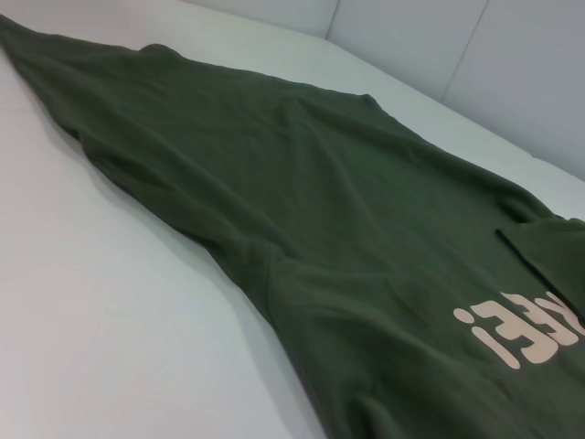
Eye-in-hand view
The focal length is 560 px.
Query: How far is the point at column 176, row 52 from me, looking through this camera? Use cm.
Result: 66.3 cm
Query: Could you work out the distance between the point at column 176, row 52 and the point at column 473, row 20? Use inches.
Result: 25.9 in
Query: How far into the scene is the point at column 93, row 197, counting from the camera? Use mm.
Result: 334 mm
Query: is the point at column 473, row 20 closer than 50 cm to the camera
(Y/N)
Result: N
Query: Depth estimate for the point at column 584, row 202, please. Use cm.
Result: 75.7 cm
